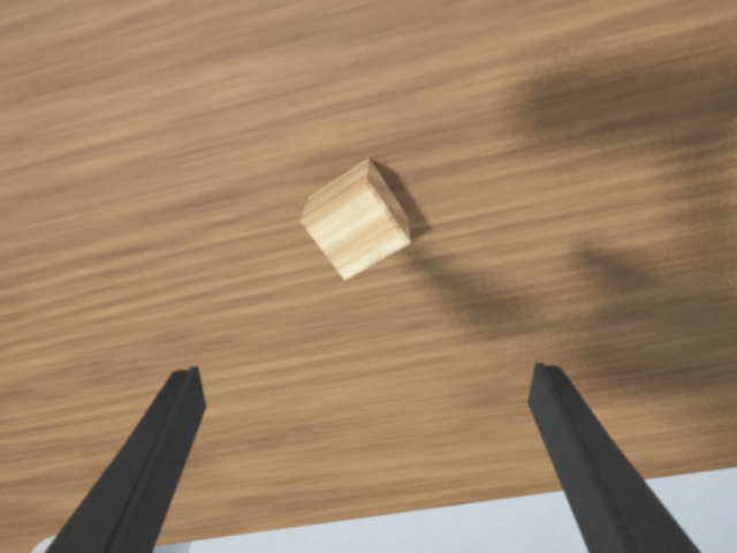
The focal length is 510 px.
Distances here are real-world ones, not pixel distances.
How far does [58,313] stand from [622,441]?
277 millimetres

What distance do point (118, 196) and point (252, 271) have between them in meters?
0.06

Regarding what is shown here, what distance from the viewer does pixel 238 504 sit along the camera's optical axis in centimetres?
28.7

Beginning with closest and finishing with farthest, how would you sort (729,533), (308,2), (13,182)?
1. (308,2)
2. (13,182)
3. (729,533)

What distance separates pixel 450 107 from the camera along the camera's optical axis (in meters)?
0.18

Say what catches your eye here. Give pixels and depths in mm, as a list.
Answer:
- cube (356, 220): 176 mm

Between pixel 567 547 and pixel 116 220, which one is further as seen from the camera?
pixel 567 547

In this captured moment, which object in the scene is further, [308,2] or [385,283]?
[385,283]

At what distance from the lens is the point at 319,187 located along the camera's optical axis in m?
0.20

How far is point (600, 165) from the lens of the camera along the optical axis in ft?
0.63

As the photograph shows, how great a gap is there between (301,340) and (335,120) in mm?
100

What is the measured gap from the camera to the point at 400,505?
28.4cm

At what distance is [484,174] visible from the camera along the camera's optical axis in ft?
0.64

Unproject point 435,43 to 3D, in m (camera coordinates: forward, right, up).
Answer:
(0.175, 0.023, 0.080)

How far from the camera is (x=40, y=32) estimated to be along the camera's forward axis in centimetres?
17.7

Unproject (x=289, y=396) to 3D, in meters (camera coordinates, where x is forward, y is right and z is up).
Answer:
(0.250, -0.038, -0.059)

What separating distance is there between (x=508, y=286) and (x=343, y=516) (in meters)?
0.17

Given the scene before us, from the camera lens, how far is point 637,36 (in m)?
0.17
